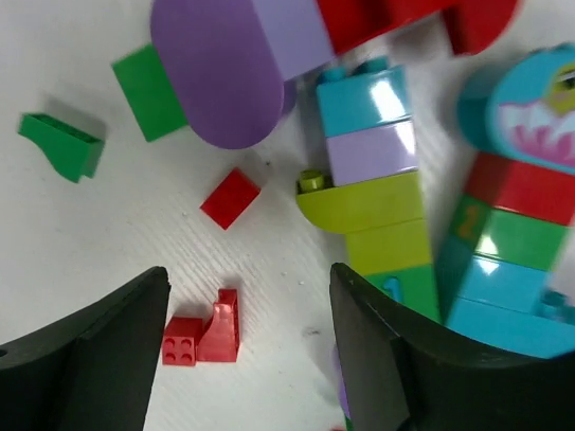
The lateral move that lines the hand up with the thin red lego at pixel [234, 195] is 0.8 centimetres to the left.
The forward distance from the fingertips along the gripper's axis to the thin red lego at pixel [234, 195] is 4.8 centimetres.
